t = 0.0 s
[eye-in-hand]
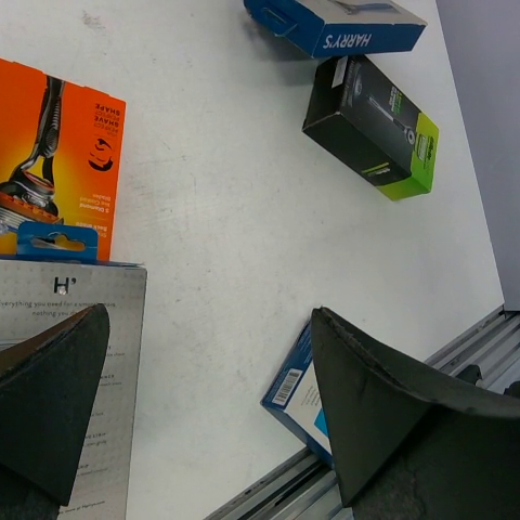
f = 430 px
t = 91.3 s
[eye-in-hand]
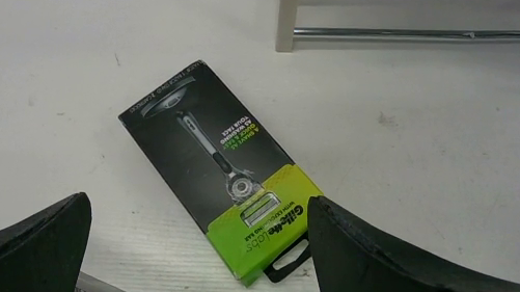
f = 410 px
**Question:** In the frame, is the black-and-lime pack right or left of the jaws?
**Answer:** Right

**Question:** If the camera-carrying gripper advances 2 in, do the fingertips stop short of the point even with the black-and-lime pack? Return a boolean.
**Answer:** True

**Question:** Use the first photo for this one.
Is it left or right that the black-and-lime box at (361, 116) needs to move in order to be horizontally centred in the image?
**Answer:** Left

